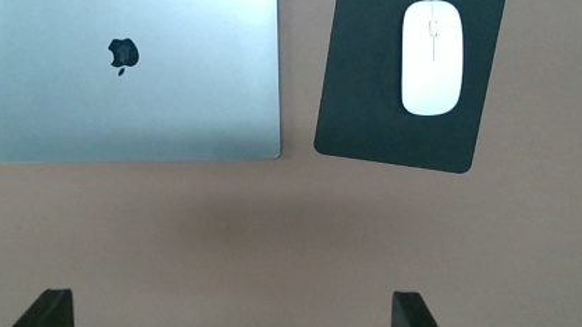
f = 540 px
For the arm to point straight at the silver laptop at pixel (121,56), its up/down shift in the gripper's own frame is 7.3 cm up.
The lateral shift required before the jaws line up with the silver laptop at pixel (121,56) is 13.5 cm to the left.
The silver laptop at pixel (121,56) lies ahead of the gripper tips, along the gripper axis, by 38.0 cm.
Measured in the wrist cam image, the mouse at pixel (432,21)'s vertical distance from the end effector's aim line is 10.6 cm up.
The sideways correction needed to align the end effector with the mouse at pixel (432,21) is 16.6 cm to the right.
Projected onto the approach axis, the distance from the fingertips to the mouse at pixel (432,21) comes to 35.7 cm.
